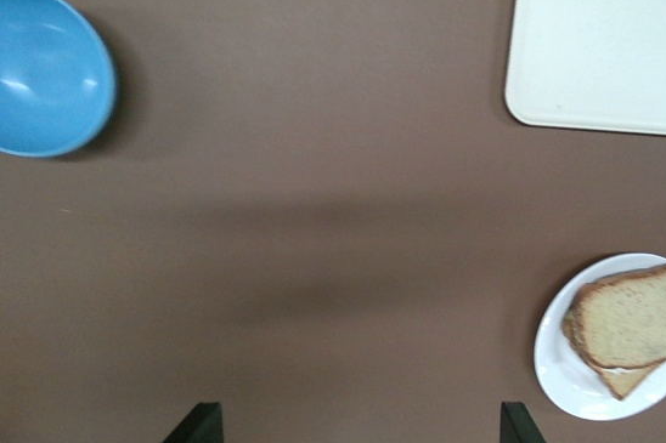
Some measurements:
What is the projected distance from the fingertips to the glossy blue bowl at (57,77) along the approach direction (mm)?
266mm
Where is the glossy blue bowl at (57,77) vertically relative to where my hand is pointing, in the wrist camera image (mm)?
up 180mm
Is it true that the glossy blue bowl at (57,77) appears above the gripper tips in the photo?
yes
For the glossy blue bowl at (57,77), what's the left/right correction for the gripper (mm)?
left 288mm
